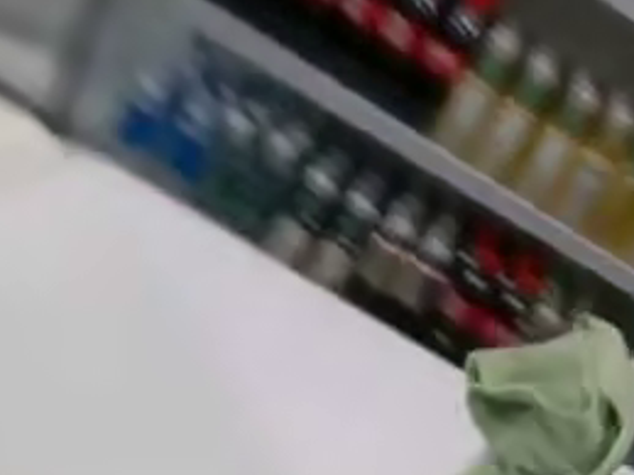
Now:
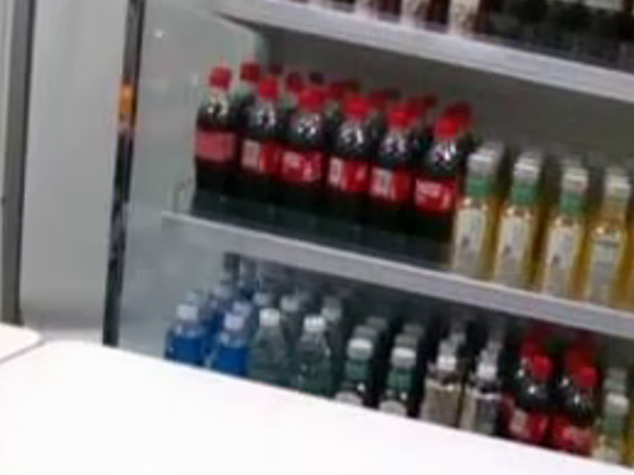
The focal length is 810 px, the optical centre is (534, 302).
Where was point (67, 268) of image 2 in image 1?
out of view
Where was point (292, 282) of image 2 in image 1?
[266, 90]
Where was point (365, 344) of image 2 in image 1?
[325, 180]
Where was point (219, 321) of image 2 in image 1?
[179, 103]
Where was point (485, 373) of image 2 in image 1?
[437, 250]
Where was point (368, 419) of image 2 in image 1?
[374, 325]
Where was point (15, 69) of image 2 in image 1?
out of view
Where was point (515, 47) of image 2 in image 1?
out of view
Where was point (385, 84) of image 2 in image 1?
out of view
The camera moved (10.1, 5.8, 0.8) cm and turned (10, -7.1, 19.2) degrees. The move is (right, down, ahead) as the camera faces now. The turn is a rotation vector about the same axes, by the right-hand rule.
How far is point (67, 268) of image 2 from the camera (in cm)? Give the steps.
In image 1: out of view, so can't triangulate
Depth ≈ 197.7 cm
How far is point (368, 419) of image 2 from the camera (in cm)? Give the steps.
In image 1: (374, 325)
Lens distortion: small
Corrected for the turn = (374, 325) rotated by (-10, 7.1, -19.2) degrees = (512, 500)
Parallax in x = 512 - 368 = 144 px
Pixels from centre = 512 - 534 = -22 px
Depth = (focal length * move right - pixels from centre * move ahead) / parallax = (810 * 10.1 - (-22) * 0.8) / 144 = (8181 - (-17.6)) / 144 = 8198.6 / 144 = 56.9 cm
